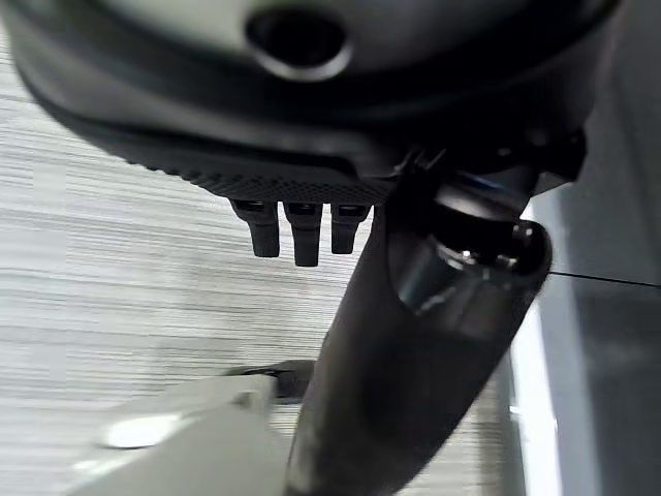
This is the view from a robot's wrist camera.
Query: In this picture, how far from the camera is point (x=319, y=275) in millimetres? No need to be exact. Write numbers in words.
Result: five hundred ninety millimetres
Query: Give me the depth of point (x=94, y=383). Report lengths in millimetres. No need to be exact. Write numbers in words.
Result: four hundred eighty-seven millimetres
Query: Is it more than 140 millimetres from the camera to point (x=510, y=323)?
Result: nope
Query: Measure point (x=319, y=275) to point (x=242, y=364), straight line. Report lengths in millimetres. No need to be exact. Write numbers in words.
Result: two hundred three millimetres
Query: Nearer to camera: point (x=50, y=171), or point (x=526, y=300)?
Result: point (x=526, y=300)
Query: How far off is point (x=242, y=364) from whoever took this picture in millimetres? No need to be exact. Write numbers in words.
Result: five hundred thirty-five millimetres
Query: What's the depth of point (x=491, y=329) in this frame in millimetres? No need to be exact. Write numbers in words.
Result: sixty-seven millimetres
